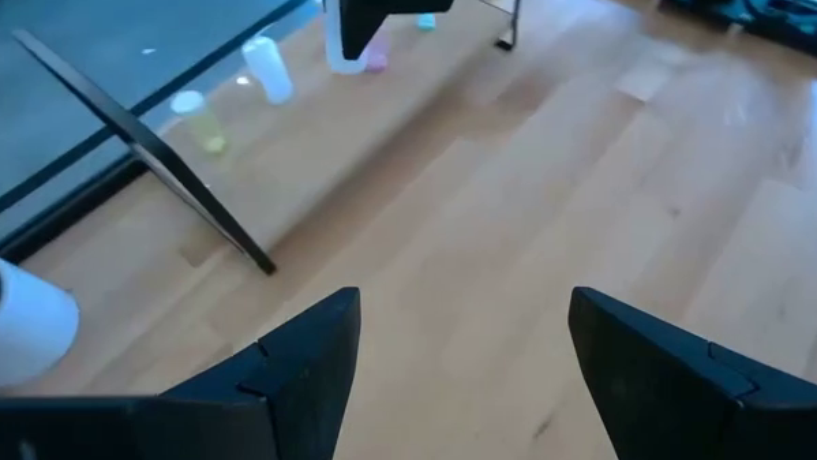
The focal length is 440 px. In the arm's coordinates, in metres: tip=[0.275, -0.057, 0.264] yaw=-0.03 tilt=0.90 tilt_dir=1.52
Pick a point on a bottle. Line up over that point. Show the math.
Bottle: pixel (334, 34)
Going straight down, the gripper lands at: (427, 444)
Gap right in the picture ≈ -0.075 m
Gap up in the picture ≈ 0.264 m
Picture right, in the arm's axes = (cos(yaw), sin(yaw)) = (cos(-0.03), sin(-0.03)) = (1.000, -0.030)
Picture up, in the arm's axes = (-sin(yaw), cos(yaw)) = (0.030, 1.000)
Move = gap right · picture right + gap up · picture up = -0.075 · (1.000, -0.030) + 0.264 · (0.030, 1.000) = (-0.067, 0.266) m
Target = tip + move = (0.275, -0.057) + (-0.067, 0.266) = (0.208, 0.209) m
Length of the move = √((-0.067)² + 0.266²) = 0.274 m
Lined up to begin with (within 0.02 m)? 0.274 ≥ 0.02, so no
